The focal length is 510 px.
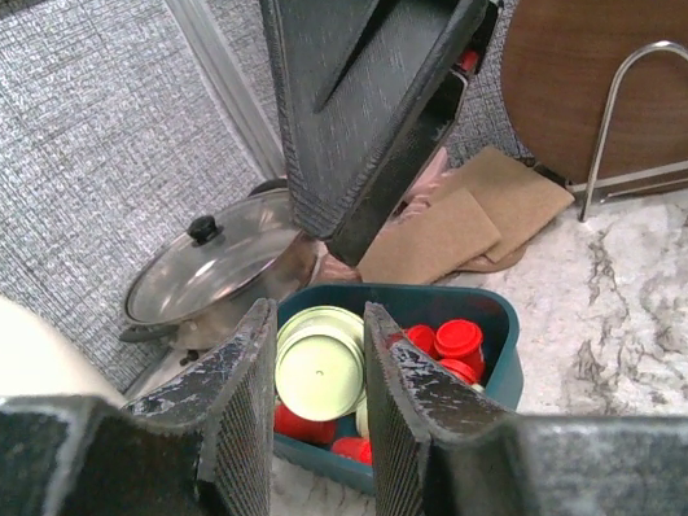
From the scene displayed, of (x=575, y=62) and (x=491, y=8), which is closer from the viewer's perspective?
(x=491, y=8)

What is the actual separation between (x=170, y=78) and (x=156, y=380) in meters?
0.458

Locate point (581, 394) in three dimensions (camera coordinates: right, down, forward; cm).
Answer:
(16.5, 9.5, 35.6)

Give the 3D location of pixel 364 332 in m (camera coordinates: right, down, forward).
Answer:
(0.005, 0.020, 0.134)

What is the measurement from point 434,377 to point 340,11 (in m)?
0.105

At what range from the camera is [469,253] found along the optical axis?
50.9 centimetres

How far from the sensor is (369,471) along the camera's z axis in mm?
301

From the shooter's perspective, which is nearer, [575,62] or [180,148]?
[575,62]

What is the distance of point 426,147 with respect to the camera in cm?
22.2

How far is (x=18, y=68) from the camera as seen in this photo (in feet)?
1.965

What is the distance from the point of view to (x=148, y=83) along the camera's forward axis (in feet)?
2.441

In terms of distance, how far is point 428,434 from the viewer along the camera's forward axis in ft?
0.186

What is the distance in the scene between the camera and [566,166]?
1.633ft

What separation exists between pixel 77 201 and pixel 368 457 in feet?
1.699

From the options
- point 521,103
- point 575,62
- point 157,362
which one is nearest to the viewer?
point 575,62

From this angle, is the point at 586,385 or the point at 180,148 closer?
the point at 586,385

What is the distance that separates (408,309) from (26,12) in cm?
59.6

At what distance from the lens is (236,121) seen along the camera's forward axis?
86.7cm

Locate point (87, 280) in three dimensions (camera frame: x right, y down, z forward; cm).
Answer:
(-33.4, 3.0, 64.9)

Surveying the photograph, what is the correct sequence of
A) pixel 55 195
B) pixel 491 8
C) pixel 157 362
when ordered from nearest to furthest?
1. pixel 491 8
2. pixel 55 195
3. pixel 157 362

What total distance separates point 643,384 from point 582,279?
12.2 cm

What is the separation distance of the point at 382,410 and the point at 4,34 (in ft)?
2.336

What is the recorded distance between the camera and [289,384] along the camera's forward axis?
135 mm
